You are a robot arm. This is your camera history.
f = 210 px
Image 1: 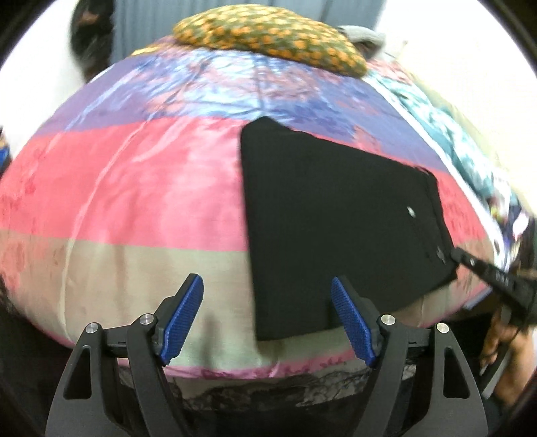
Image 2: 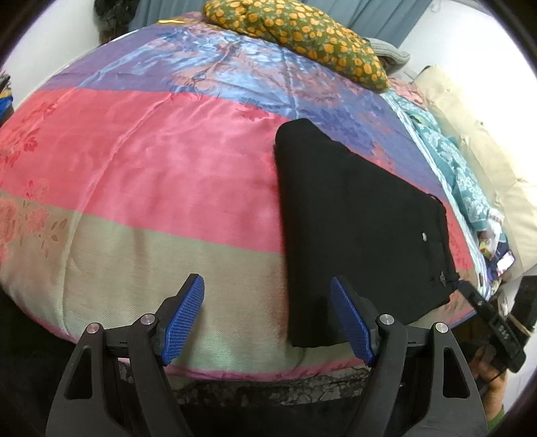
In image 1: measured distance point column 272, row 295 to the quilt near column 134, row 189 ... 0.190 m
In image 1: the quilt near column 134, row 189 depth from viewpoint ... 0.202 m
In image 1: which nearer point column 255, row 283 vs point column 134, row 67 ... point column 255, row 283
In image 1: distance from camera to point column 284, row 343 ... 0.156 m
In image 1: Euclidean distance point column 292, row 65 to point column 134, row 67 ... 0.640 m
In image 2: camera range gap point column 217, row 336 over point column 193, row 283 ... 0.032 m
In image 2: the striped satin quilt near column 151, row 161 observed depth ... 0.183 m
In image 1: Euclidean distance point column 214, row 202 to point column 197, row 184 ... 0.034 m
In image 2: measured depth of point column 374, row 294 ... 0.153 m
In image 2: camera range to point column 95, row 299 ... 0.109 m
